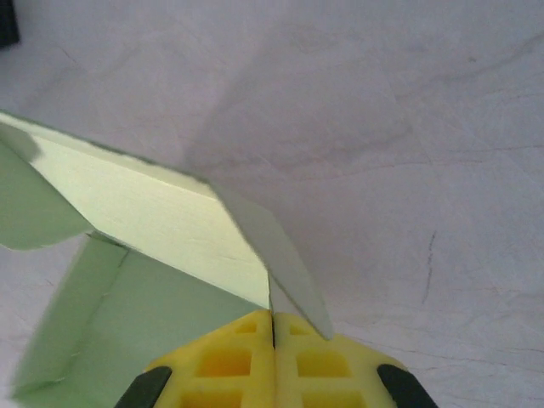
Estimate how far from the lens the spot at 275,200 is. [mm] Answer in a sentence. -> The camera sees the spot at 275,200 at a depth of 229 mm.
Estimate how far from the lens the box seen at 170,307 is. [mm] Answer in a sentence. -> The camera sees the box seen at 170,307 at a depth of 229 mm.
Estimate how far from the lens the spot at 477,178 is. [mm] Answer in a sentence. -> The camera sees the spot at 477,178 at a depth of 201 mm.
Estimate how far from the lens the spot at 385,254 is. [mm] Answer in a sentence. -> The camera sees the spot at 385,254 at a depth of 210 mm.
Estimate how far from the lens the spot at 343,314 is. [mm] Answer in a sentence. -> The camera sees the spot at 343,314 at a depth of 214 mm.
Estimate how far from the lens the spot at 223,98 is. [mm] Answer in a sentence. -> The camera sees the spot at 223,98 at a depth of 243 mm.
